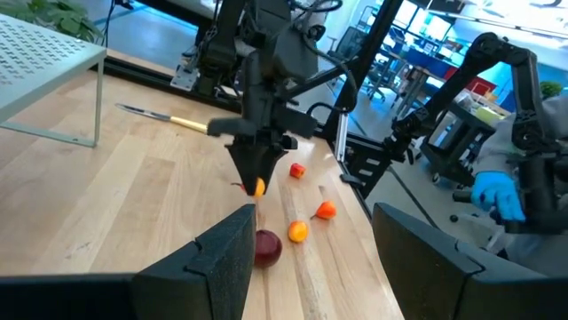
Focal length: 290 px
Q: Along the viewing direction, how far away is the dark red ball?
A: Around 0.355 metres
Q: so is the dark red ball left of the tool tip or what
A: Yep
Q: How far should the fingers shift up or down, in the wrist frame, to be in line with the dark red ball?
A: 0.160 metres down
